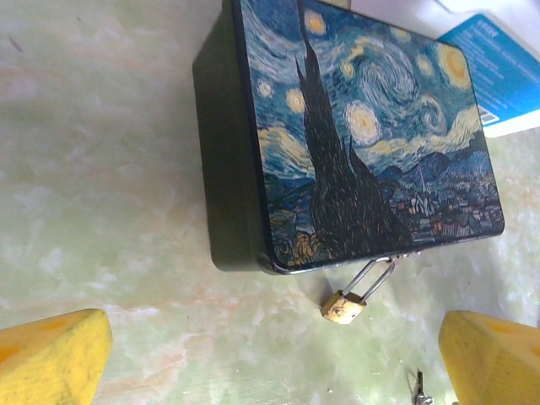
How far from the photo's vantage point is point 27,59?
0.685 feet

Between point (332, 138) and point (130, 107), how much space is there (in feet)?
0.472

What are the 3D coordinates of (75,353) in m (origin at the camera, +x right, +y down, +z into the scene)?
(-0.047, 0.037, 0.080)

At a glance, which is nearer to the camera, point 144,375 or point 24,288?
point 24,288

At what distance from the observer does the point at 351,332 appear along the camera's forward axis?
0.962 feet

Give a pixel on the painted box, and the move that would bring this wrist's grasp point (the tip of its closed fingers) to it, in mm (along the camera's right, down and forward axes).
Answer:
(363, 143), offset (61, -69, 125)

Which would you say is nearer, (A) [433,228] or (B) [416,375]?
(A) [433,228]

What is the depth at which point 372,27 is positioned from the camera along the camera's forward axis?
24.8 centimetres

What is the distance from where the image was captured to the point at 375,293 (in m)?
0.315

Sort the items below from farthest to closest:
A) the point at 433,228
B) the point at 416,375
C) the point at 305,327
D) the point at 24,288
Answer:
the point at 416,375 → the point at 305,327 → the point at 433,228 → the point at 24,288

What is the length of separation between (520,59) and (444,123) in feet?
0.413

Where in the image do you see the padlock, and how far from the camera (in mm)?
(342,306), 267 mm

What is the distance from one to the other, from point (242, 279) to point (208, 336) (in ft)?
0.152

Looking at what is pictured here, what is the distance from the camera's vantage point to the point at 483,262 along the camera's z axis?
1.354 feet

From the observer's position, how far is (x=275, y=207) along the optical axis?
0.177 meters

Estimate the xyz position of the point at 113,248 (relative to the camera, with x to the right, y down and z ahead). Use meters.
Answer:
(-0.101, 0.030, 0.213)

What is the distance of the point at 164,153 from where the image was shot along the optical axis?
0.790 feet

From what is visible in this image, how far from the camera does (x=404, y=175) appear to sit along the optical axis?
0.235 m

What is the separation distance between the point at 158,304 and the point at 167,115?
0.445 feet
